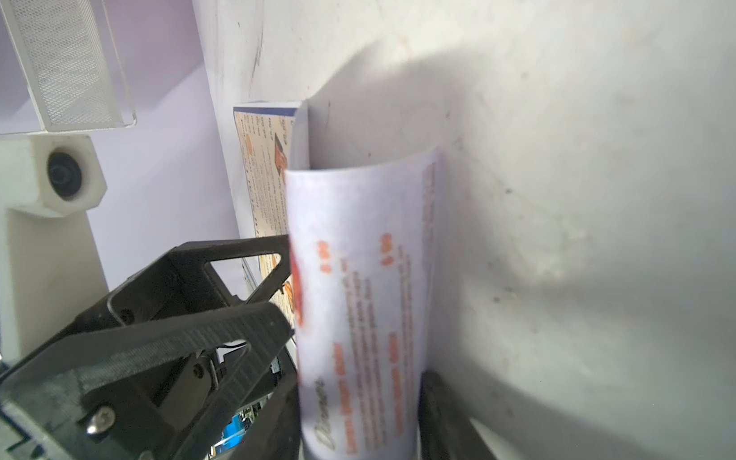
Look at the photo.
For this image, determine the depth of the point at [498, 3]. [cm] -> 5.2 cm.
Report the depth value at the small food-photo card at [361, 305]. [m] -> 0.071 m.
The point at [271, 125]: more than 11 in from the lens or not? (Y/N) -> N.
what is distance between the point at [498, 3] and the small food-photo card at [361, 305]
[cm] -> 6.1 cm.
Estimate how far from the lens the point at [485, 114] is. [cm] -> 5.9 cm.
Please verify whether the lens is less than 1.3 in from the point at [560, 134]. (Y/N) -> N.
